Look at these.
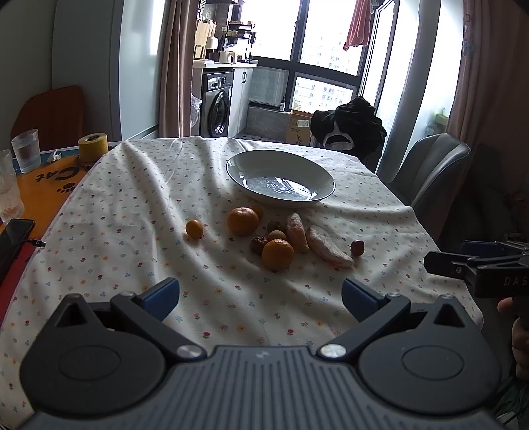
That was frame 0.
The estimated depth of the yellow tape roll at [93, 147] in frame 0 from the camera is 19 inches.
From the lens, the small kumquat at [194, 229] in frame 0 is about 13 inches away.
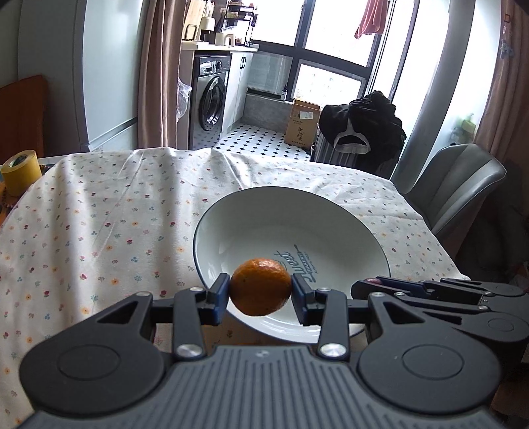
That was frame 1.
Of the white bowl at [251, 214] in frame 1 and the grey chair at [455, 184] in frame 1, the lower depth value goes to the white bowl.
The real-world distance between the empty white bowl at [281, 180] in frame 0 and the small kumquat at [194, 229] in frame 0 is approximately 9 inches.
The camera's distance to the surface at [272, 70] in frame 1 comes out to 94 inches.
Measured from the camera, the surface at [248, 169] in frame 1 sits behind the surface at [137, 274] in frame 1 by 8 inches.
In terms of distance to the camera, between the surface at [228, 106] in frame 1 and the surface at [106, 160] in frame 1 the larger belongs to the surface at [228, 106] in frame 1.
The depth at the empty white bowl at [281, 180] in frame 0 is 20 inches.
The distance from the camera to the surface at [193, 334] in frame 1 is 3 inches.
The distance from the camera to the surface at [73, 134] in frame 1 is 27 inches.
